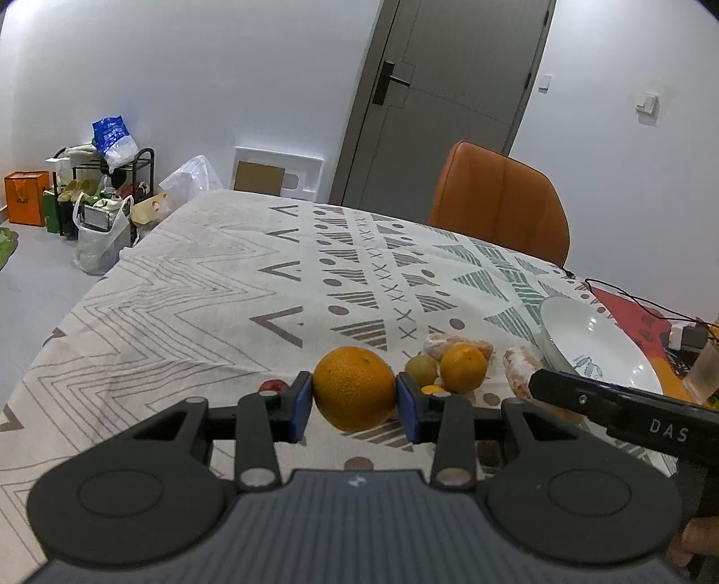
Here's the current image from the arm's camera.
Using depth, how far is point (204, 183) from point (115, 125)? About 67.4 cm.
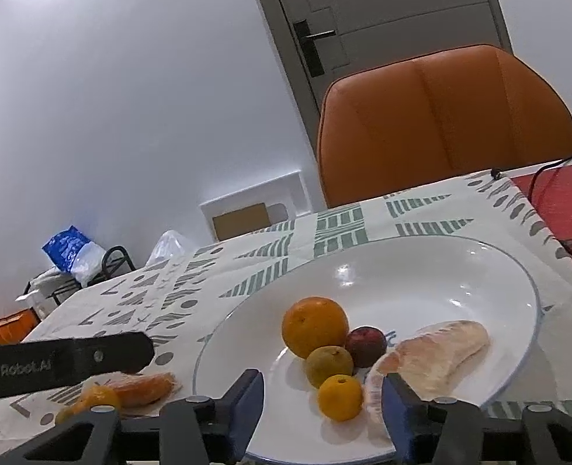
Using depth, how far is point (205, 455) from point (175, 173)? About 189.1 cm.
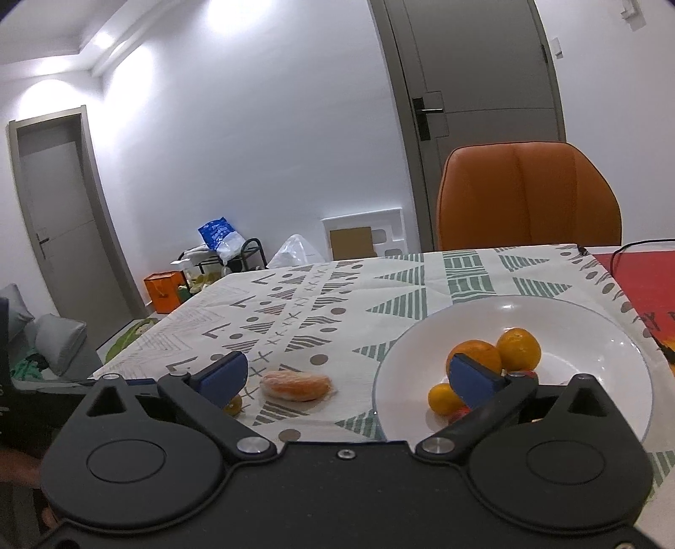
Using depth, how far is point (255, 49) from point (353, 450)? About 206.2 cm.
